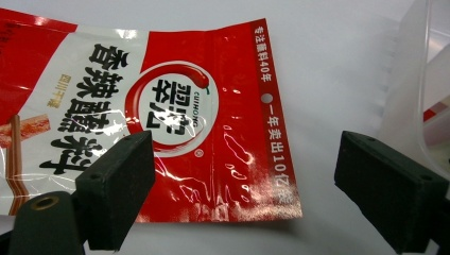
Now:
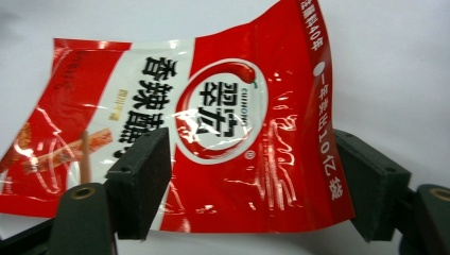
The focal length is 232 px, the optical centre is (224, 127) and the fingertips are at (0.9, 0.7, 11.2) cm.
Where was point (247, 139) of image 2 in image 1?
[197, 138]
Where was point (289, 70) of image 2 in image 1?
[240, 88]
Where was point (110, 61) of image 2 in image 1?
[51, 41]
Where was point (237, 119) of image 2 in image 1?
[188, 119]
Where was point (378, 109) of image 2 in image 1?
[306, 119]
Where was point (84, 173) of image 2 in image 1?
[12, 161]
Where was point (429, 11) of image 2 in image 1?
[347, 43]
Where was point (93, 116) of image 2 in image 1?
[27, 100]
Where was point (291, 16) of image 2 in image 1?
[246, 44]
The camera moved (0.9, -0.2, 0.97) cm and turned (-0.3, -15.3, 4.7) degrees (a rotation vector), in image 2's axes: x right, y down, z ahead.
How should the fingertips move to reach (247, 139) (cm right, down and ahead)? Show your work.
In image 1: (197, 138)
Lens distortion: small
Corrected for the turn = (197, 138) rotated by (0.3, 15.3, -4.7) degrees = (260, 136)
Shift in x = 260 - 247 = 13 px
Pixels from centre = 260 - 224 = 36 px
Depth = (focal length * move right - pixels from centre * move ahead) / shift = (232 * 0.9 - 36 * 0.97) / 13 = (208.8 - 34.92) / 13 = 173.88 / 13 = 13.4 cm
Right of the camera = (x - centre x) * depth / focal length = (247 - 224) * 13.4 / 232 = 1.3 cm
Down from the camera = (y - centre y) * depth / focal length = (139 - 127) * 13.4 / 232 = 0.7 cm
Offset = (right, down, depth) - fingertips = (1.3, 0.7, 13.4) - (0.9, 0.7, 11.2) = (0.4, 0.0, 2.2) cm
If I closed now, would that point be between the fingertips? no
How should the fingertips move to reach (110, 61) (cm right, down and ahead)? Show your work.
In image 1: (51, 41)
Lens distortion: small, but the parallax is too slight for a reliable depth
Depth by eye ≈ 18.9 cm
Right of the camera = (x - centre x) * depth / focal length = (110 - 224) * 18.9 / 232 = -9.3 cm
Down from the camera = (y - centre y) * depth / focal length = (61 - 127) * 18.9 / 232 = -5.4 cm
Offset = (right, down, depth) - fingertips = (-9.3, -5.4, 18.9) - (0.9, 0.7, 11.2) = (-10.2, -6.1, 7.7) cm
If I closed now, would that point be between the fingertips? no
